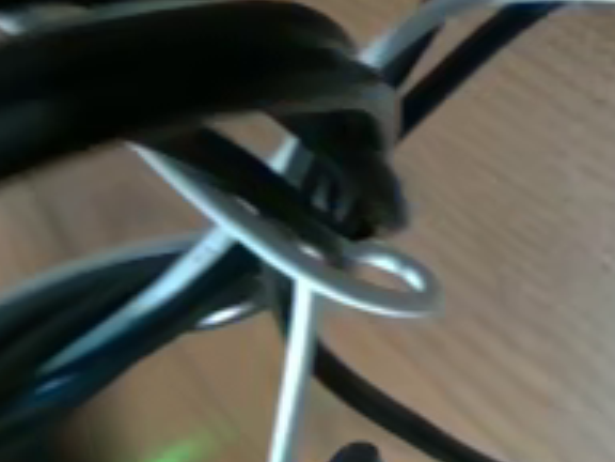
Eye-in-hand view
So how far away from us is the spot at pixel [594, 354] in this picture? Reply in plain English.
8.1 inches from the camera.
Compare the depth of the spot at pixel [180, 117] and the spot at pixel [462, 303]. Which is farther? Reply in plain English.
The spot at pixel [462, 303], by depth.
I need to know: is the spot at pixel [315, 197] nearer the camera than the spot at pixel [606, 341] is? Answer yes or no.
yes
